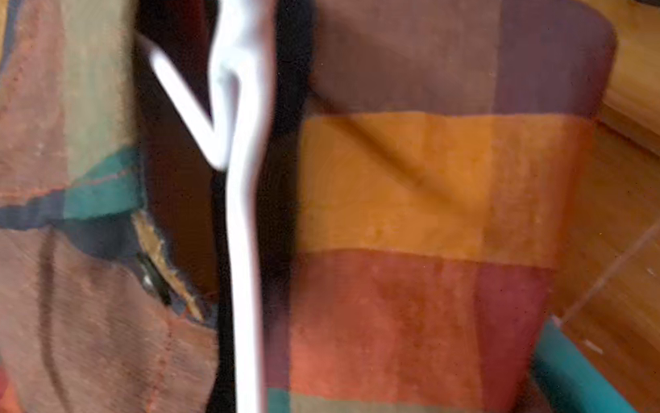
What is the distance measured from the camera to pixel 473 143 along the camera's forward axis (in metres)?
0.116

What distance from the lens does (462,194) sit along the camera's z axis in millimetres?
115

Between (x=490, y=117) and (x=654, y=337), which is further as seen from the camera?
(x=654, y=337)

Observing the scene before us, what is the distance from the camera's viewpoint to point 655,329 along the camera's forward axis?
30.5 centimetres

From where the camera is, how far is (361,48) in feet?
0.387

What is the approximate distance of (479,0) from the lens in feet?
0.398

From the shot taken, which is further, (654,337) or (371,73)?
(654,337)

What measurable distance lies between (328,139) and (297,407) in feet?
0.181

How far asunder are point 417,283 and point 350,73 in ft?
0.139

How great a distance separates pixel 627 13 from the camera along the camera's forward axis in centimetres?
43.6

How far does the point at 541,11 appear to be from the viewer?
0.122 m

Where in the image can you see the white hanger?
[242,315]

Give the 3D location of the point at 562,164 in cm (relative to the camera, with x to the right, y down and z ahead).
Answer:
(4.4, -0.6, 11.7)

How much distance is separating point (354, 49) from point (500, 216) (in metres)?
0.043

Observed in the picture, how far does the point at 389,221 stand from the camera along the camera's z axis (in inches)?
4.49

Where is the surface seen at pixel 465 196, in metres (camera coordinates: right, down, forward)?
(0.026, -0.001, 0.114)

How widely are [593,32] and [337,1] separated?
5.1 centimetres
